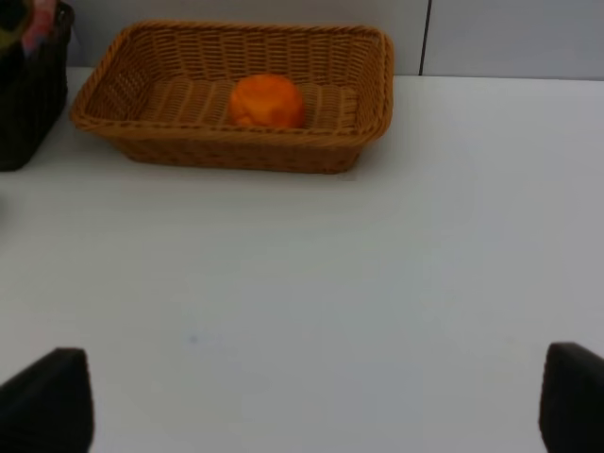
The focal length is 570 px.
what depth is point (342,377) at
Give it in cm. Just the number. Answer: 41.0
How far does the worktop at (377,284) lie from the point of view of this shot? Give it in cm. Just the number. Answer: 46.7
between point (82,419) and point (539,70) which is further from camera Answer: point (539,70)
what is distance of point (412,105) to the camera
Give it in cm. Just the number. Answer: 64.1
Guess how far point (370,346) is from the lens. Give it in cm. Just the number. Answer: 42.7
whats closer to the camera point (464,81) or point (100,360) Answer: point (100,360)
